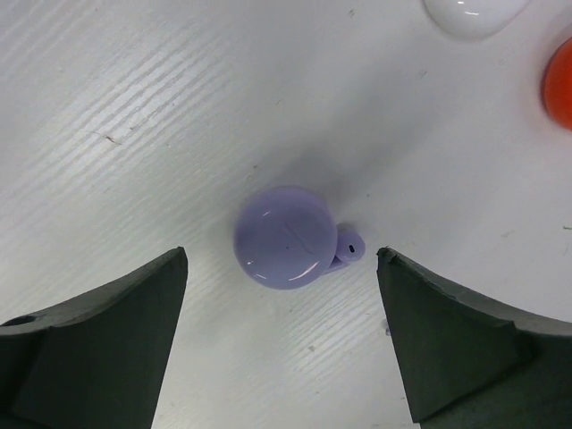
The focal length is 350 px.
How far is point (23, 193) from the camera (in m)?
0.158
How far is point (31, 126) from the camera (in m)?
0.151
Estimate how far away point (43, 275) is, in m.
0.168
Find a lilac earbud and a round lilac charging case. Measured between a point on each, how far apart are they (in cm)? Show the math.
Lilac earbud: at (350, 246), depth ≈ 17.0 cm
Round lilac charging case: at (286, 237), depth ≈ 15.6 cm
Difference across the image ≈ 3.2 cm
Depth difference = 17.0 - 15.6 = 1.4 cm
Total distance = √(difference across the image² + depth difference²) = √(3.2² + 1.4²) = 3.5 cm
